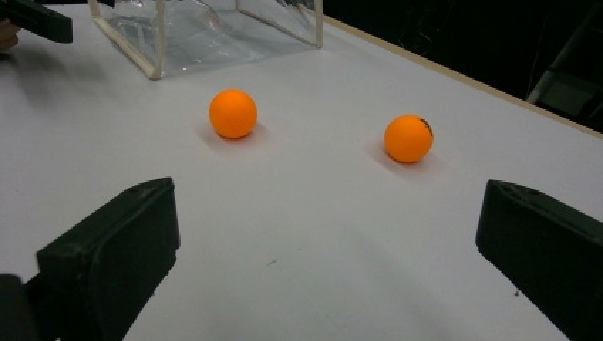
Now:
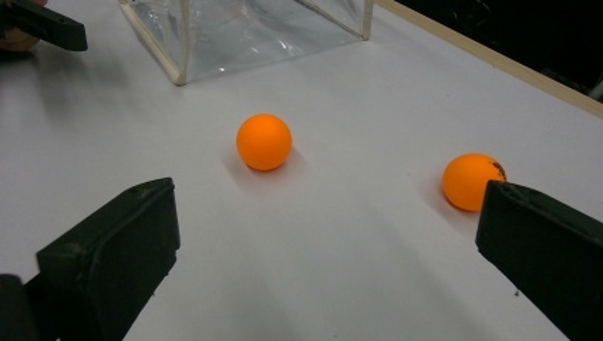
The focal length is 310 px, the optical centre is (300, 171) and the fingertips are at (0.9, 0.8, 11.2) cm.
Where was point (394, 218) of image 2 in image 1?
[346, 169]
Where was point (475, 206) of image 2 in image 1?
[411, 156]
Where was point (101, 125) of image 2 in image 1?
[83, 110]
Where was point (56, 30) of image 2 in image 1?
[45, 22]
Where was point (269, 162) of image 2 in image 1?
[238, 129]
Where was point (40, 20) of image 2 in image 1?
[32, 13]
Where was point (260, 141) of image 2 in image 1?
[230, 109]
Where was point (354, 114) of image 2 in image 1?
[311, 100]
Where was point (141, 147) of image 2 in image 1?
[122, 126]
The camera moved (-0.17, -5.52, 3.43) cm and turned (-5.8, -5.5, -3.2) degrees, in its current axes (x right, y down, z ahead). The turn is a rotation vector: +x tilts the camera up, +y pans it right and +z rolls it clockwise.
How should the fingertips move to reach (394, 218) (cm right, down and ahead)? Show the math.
In image 1: (346, 169)
Lens distortion: small
Without the rotation = (346, 169) rotated by (5.8, 5.5, 3.2) degrees = (378, 141)
Shift in y = 141 - 218 = -77 px
Pixels from centre = 141 - 171 = -30 px
Depth = (focal length * move down - pixels from centre * move ahead) / shift = (310 * (-5.52) - (-30) * 3.43) / (-77) = (-1711.2 - (-102.9)) / (-77) = -1608.3 / (-77) = 20.9 cm
Right of the camera = (x - centre x) * depth / focal length = (394 - 300) * 20.9 / 310 = 6.3 cm
Down from the camera = (y - centre y) * depth / focal length = (218 - 171) * 20.9 / 310 = 3.2 cm
Offset = (right, down, depth) - fingertips = (6.3, 3.2, 20.9) - (0.9, 0.8, 11.2) = (5.4, 2.4, 9.7) cm
Is that point where the fingertips would close? no
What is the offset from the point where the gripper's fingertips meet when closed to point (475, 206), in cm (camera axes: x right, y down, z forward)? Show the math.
In image 1: (411, 156)
Lens distortion: small
Without the rotation = (411, 156) rotated by (5.8, 5.5, 3.2) degrees = (449, 130)
Shift in y = 130 - 206 = -76 px
Pixels from centre = 130 - 171 = -41 px
Depth = (focal length * move down - pixels from centre * move ahead) / shift = (310 * (-5.52) - (-41) * 3.43) / (-76) = (-1711.2 - (-140.63)) / (-76) = -1570.57 / (-76) = 20.7 cm
Right of the camera = (x - centre x) * depth / focal length = (475 - 300) * 20.7 / 310 = 11.7 cm
Down from the camera = (y - centre y) * depth / focal length = (206 - 171) * 20.7 / 310 = 2.3 cm
Offset = (right, down, depth) - fingertips = (11.7, 2.3, 20.7) - (0.9, 0.8, 11.2) = (10.8, 1.5, 9.5) cm
Is that point where the fingertips would close? no
